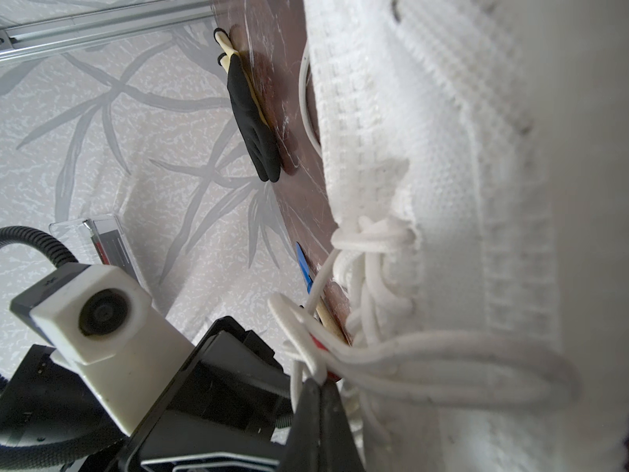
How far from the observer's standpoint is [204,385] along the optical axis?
0.498 feet

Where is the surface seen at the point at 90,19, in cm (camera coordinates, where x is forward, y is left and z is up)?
(48.9, 40.6, 36.9)

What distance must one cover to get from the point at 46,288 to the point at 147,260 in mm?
532

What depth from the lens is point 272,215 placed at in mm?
650

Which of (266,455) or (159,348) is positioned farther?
(159,348)

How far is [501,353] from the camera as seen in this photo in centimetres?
5.9

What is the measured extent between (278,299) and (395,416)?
0.056 meters

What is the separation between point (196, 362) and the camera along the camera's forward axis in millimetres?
153

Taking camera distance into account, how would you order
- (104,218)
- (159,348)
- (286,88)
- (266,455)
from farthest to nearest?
(104,218) > (286,88) > (159,348) > (266,455)

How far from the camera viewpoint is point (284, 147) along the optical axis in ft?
1.126

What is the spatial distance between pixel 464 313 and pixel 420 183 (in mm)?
32

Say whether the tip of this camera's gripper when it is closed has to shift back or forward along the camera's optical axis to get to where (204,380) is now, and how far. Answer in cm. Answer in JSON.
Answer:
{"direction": "forward", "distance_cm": 5.9}

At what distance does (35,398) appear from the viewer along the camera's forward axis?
0.156m

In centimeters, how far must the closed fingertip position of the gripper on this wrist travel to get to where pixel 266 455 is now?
3.5

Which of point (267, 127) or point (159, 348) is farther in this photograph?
point (267, 127)

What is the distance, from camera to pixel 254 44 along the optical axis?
0.302m

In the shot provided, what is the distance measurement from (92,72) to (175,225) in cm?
31.5

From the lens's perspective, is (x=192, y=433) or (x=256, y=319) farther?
(x=256, y=319)

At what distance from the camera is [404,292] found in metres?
0.074

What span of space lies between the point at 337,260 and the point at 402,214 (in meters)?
0.030

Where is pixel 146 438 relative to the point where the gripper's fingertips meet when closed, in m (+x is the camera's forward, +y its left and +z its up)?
(0.032, 0.080, -0.039)

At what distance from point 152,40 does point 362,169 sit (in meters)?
0.668

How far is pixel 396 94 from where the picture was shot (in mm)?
67

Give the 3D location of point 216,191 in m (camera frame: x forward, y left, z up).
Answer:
(0.612, 0.224, 0.095)

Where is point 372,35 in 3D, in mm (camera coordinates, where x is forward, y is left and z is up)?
(69, -15, 48)

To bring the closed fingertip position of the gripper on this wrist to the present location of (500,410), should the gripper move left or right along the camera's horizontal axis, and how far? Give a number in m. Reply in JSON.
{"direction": "right", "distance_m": 0.046}

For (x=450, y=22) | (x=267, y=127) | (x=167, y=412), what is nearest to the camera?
(x=450, y=22)
